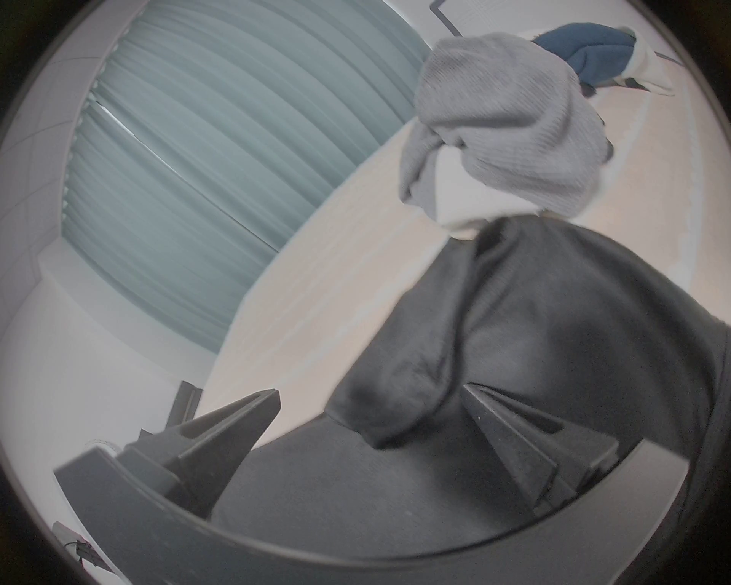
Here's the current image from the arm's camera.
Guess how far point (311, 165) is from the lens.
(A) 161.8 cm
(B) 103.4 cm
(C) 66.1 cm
(B)
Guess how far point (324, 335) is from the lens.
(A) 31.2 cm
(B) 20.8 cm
(B)
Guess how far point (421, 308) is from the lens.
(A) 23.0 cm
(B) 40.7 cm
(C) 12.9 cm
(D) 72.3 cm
(C)
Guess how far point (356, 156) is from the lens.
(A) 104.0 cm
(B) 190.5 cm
(A)
